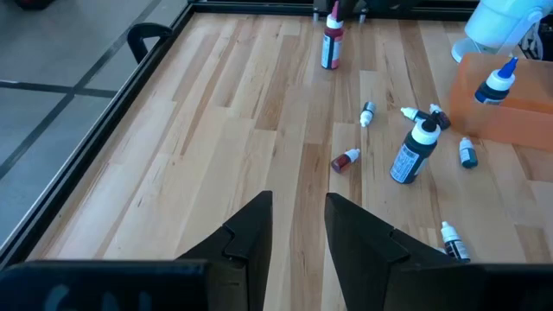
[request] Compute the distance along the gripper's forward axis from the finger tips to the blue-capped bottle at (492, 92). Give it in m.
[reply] 0.277
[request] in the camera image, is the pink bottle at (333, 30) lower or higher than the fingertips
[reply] higher
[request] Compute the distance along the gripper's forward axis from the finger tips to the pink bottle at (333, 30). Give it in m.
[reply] 0.416
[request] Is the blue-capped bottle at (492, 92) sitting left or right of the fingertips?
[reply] right
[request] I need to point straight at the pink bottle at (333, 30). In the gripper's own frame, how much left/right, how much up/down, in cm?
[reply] right by 8.0 and up by 9.7
